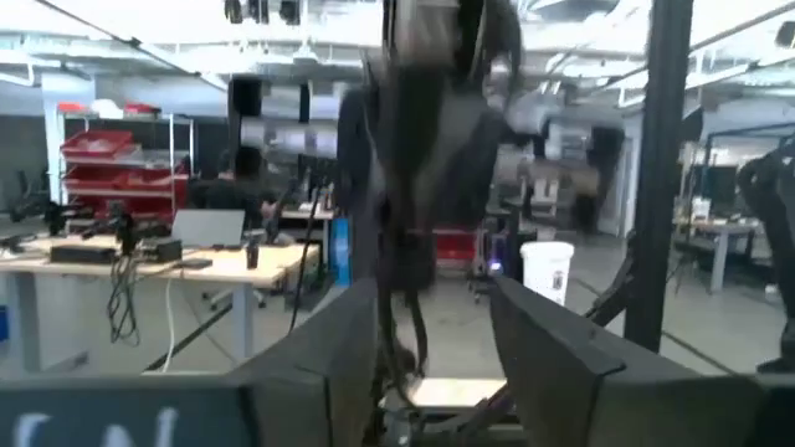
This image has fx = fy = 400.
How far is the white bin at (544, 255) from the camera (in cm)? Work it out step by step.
Physical size ≈ 39.6 cm
Edges: (524, 267), (568, 274)
Size in pixels = sqrt((568 - 524)^2 + (274 - 267)^2) = 45 px
Distance = focal length * physical size / size in pixels = 400 * 39.6 / 45 = 352.0 cm
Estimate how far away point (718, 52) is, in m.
4.17
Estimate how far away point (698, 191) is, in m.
4.37
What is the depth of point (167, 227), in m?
2.05
